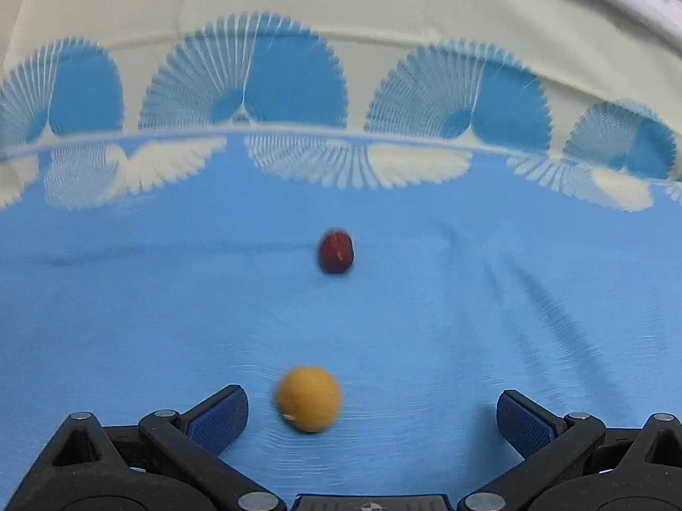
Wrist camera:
<question>Can you estimate how wide the yellow fruit at (308,395) actually is? Round it.</question>
<answer>Around 0.03 m across.</answer>
<question>How broad is the small red fruit at (337,247)? Round it.</question>
<answer>It measures about 0.02 m.</answer>
<question>From where the camera stands, is the small red fruit at (337,247) or the yellow fruit at (308,395) closer?</question>
<answer>The yellow fruit is nearer the lens.</answer>
